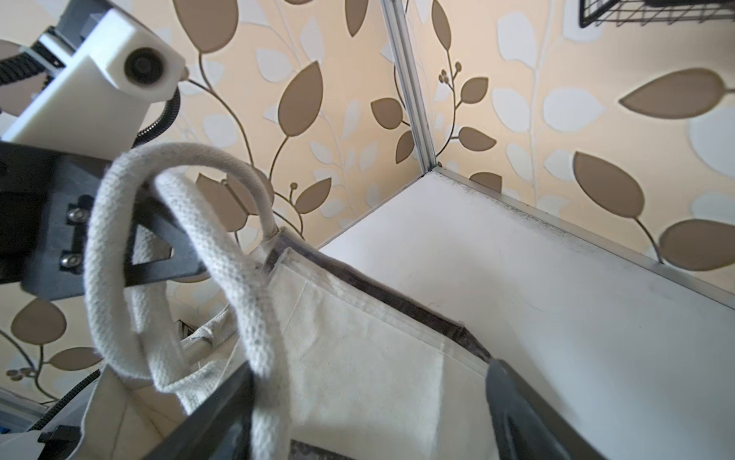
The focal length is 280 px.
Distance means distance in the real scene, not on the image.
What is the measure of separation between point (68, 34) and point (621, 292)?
0.57 metres

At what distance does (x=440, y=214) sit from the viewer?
60.6 cm

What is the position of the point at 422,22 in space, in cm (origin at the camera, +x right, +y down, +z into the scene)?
(11.2, -39.4, 54.3)

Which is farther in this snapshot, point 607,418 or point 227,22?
point 227,22

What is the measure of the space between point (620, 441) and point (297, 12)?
73.9 centimetres

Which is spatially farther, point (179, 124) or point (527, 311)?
point (179, 124)

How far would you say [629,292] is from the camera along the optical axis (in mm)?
366

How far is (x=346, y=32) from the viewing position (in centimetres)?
56.5

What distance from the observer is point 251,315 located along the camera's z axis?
0.276 ft

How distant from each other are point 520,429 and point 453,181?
25.20 inches

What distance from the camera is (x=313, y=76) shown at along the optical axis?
1.885ft

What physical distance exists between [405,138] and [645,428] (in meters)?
0.65

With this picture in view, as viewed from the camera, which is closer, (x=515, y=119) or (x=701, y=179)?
(x=701, y=179)

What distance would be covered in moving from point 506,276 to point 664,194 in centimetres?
21.9

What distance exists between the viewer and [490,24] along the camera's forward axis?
16.55 inches

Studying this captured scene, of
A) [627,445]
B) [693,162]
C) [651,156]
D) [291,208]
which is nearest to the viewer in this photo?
[627,445]

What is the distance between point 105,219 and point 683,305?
54.7cm

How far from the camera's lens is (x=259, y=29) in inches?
19.67

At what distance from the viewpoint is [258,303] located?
0.280ft

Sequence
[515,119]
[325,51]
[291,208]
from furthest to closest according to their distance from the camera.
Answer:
1. [291,208]
2. [325,51]
3. [515,119]

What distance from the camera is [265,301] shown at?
8.7cm

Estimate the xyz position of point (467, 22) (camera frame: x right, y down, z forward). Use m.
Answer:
(0.170, -0.332, 0.454)

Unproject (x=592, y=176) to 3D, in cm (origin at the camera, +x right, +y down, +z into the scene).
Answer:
(34.5, -7.7, 41.1)
